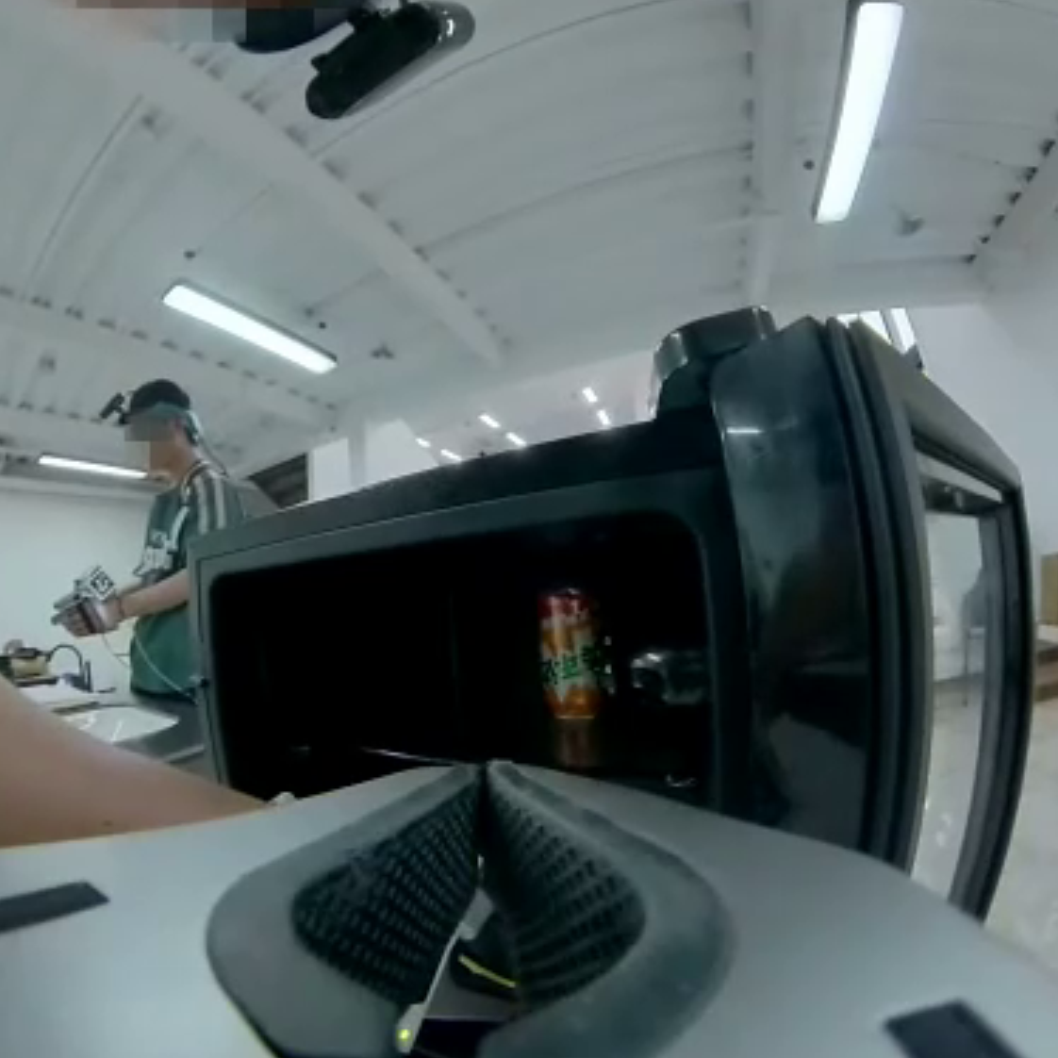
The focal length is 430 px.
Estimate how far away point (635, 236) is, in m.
2.173
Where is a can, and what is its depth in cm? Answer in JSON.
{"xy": [567, 612], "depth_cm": 34.1}
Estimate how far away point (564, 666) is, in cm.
33.3
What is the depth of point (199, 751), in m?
0.708
